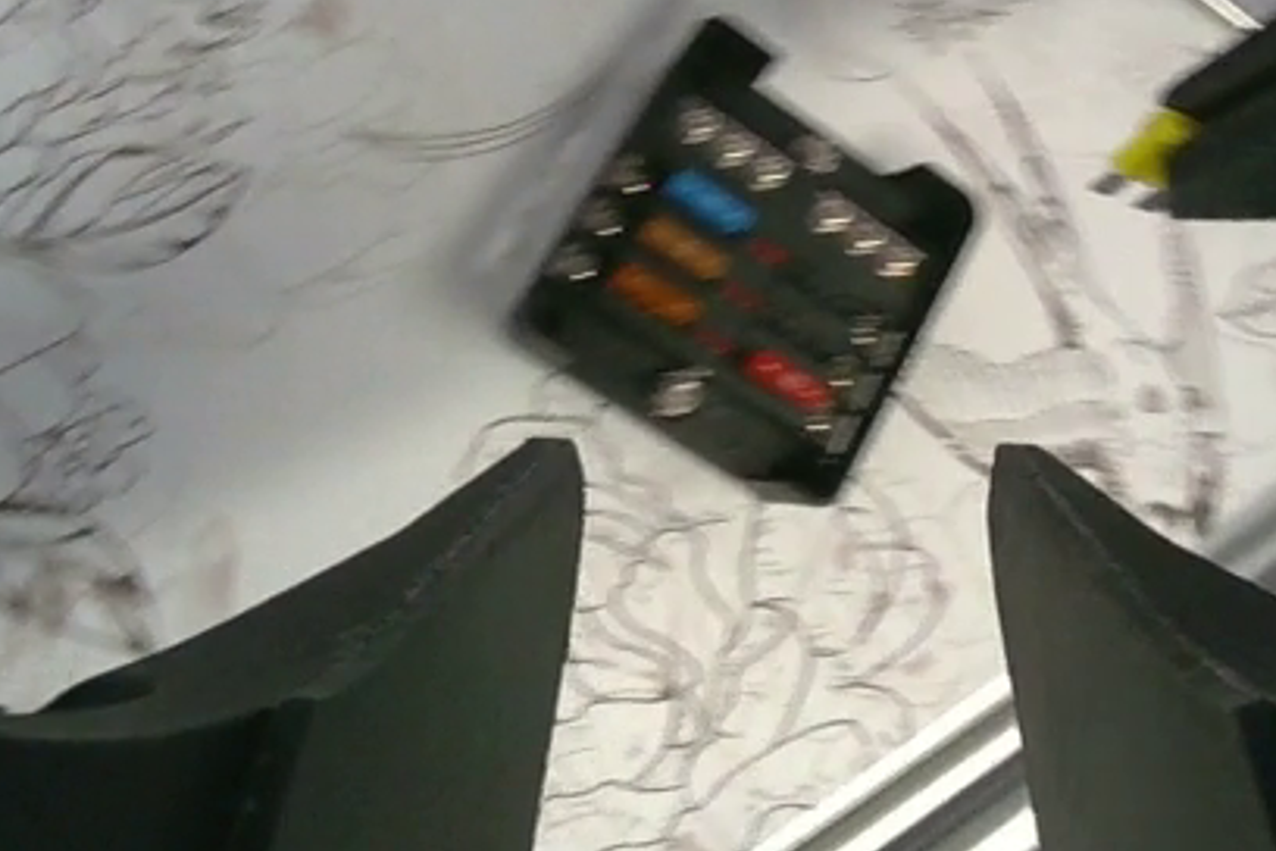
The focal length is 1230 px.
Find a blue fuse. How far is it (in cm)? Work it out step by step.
Location: (702, 195)
Endpoints: (669, 175), (749, 231)
Size in the image = √((749 - 669)² + (231 - 175)²) = 98 px
Physical size ≈ 2.2 cm
Distance from the camera = focal length · physical size / size in the image = 1230 · 2.2 / 98 = 27.6 cm
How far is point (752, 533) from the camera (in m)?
0.308
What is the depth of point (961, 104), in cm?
34.6
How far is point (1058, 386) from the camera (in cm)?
34.6
